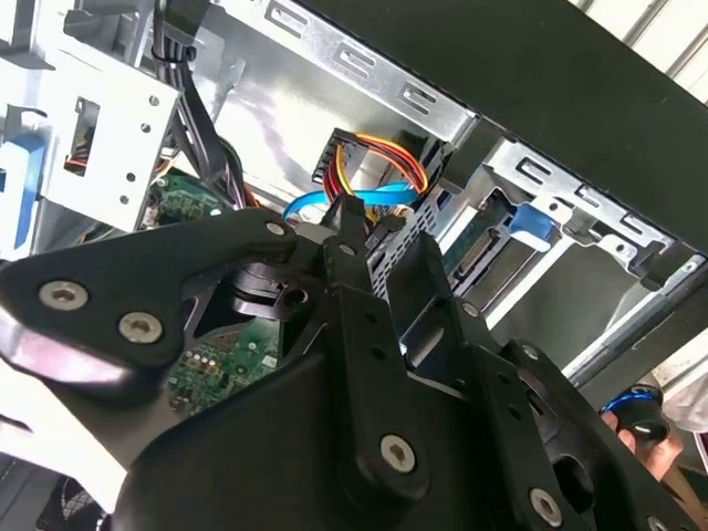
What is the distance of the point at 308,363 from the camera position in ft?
0.264

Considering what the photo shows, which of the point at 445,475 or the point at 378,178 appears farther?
the point at 378,178

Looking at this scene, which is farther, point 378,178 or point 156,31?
point 378,178

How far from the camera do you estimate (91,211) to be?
0.543 feet

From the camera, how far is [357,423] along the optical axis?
0.213ft

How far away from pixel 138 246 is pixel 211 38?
18.7 cm

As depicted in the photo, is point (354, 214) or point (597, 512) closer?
point (597, 512)

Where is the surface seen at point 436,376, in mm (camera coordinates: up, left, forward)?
(-28, -21, 107)

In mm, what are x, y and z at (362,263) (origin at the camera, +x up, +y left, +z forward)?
(0, -3, 116)

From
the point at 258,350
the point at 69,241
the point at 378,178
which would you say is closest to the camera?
the point at 69,241

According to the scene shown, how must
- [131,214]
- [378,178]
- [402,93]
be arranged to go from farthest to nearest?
[378,178] > [131,214] > [402,93]

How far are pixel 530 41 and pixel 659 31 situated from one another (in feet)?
0.771

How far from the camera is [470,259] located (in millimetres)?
187

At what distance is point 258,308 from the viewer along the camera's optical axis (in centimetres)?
10.7

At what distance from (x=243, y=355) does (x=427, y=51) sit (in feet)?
1.110

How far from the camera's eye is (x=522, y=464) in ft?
0.237

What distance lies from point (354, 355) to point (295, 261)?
0.141ft

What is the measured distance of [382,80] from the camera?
132 mm

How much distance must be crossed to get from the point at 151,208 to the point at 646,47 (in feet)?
1.169

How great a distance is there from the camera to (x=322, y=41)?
0.416 ft

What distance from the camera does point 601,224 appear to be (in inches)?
6.87

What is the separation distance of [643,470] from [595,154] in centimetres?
9.4

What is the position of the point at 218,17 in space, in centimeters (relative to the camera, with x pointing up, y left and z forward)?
(12.9, 7.0, 22.8)
